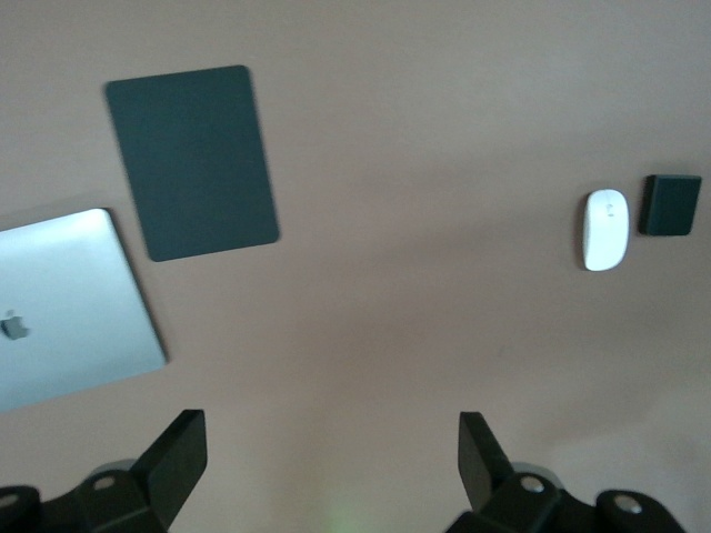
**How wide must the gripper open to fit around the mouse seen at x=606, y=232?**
about 6.2 cm

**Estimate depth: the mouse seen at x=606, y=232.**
about 57.9 cm

